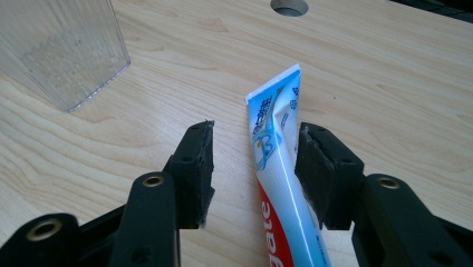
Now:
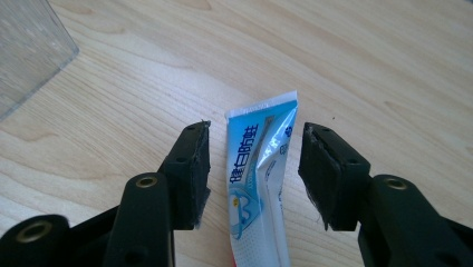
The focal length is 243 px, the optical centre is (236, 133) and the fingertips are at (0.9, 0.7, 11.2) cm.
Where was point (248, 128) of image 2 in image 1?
[264, 100]
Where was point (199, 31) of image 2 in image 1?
[219, 45]
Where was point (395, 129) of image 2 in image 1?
[389, 104]
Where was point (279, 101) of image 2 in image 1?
[286, 74]
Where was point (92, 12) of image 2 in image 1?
[139, 39]
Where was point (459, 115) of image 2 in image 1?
[445, 91]
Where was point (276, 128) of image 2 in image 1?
[285, 92]
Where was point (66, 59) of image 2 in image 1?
[121, 68]
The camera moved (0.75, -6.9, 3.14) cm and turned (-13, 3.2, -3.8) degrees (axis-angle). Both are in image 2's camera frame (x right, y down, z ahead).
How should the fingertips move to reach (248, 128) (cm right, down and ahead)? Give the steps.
In image 1: (264, 100)
Lens distortion: small
With the camera's turn undone = (264, 100) rotated by (13, -3.2, 3.8) degrees = (256, 43)
Parallax in y = 43 - 128 = -85 px
Pixels from centre = 43 - 133 = -90 px
Depth = (focal length · move down - pixels from centre · move ahead) / parallax = (243 · (-6.9) - (-90) · 3.14) / (-85) = (-1676.7 - (-282.6)) / (-85) = -1394.1 / (-85) = 16.4 cm
Right of the camera = (x - centre x) · depth / focal length = (248 - 236) · 16.4 / 243 = 0.8 cm
Down from the camera = (y - centre y) · depth / focal length = (128 - 133) · 16.4 / 243 = -0.3 cm
Offset = (right, down, depth) - fingertips = (0.8, -0.3, 16.4) - (0.9, 0.7, 11.2) = (-0.1, -1.0, 5.2) cm
Is that point where the fingertips would close? no
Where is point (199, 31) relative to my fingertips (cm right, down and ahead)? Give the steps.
In image 1: (219, 45)
Lens distortion: small
With the camera's turn undone = (219, 45) rotated by (13, -3.2, 3.8) degrees = (211, -27)
Parallax in y = -27 - 31 = -58 px
Pixels from centre = -27 - 133 = -160 px
Depth = (focal length · move down - pixels from centre · move ahead) / parallax = (243 · (-6.9) - (-160) · 3.14) / (-58) = (-1676.7 - (-502.4)) / (-58) = -1174.3 / (-58) = 20.2 cm
Right of the camera = (x - centre x) · depth / focal length = (199 - 236) · 20.2 / 243 = -3.1 cm
Down from the camera = (y - centre y) · depth / focal length = (31 - 133) · 20.2 / 243 = -8.5 cm
Offset = (right, down, depth) - fingertips = (-3.1, -8.5, 20.2) - (0.9, 0.7, 11.2) = (-4.0, -9.2, 9.0) cm
Is that point where the fingertips would close? no
